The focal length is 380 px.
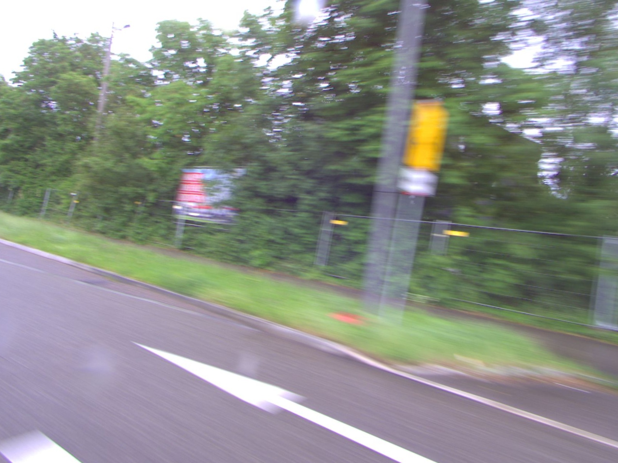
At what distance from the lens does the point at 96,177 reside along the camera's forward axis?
19342 millimetres

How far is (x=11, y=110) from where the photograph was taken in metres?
29.3

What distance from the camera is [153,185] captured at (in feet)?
65.4

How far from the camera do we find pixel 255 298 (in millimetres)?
6949

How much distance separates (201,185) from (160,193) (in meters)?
2.39

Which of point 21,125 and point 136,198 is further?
point 21,125

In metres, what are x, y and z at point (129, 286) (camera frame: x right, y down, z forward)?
(-3.73, 1.11, 8.01)

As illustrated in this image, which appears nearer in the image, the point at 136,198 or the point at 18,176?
the point at 136,198

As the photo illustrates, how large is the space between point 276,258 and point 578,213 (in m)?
8.65

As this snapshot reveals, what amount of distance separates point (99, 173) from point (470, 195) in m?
15.8

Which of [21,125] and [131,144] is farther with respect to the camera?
[21,125]

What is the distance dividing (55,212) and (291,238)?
18811 millimetres

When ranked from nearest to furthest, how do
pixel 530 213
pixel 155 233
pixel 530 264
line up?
pixel 530 264 < pixel 530 213 < pixel 155 233

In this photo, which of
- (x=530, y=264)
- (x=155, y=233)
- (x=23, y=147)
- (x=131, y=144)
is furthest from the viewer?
(x=23, y=147)

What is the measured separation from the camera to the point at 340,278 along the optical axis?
11.6 meters

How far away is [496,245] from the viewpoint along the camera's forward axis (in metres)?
11.2

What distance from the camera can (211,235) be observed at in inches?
615

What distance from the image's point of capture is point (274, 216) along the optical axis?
1345 cm

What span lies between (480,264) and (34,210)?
27.0 m

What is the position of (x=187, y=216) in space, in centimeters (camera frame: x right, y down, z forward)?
(-530, -63, 1686)

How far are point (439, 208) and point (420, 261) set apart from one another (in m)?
2.87

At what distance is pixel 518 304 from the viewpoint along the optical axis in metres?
9.41

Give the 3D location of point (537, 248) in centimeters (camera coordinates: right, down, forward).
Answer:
(546, 40, 891)
